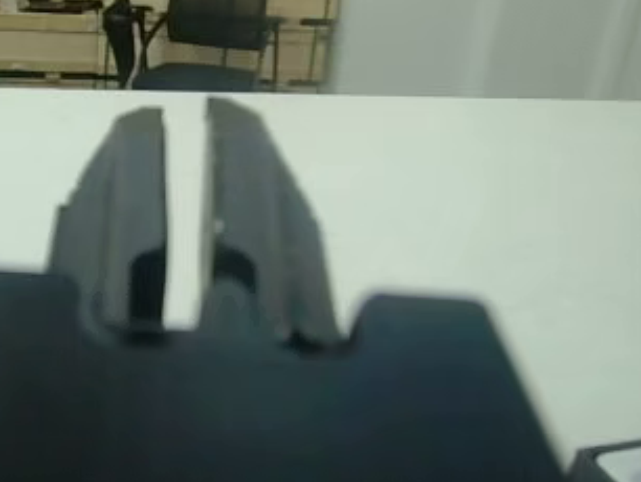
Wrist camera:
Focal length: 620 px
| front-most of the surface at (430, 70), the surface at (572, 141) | the surface at (572, 141) |
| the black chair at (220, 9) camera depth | 2.31 m |
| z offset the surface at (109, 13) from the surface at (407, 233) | 1.70 m |
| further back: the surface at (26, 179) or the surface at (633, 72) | the surface at (633, 72) |
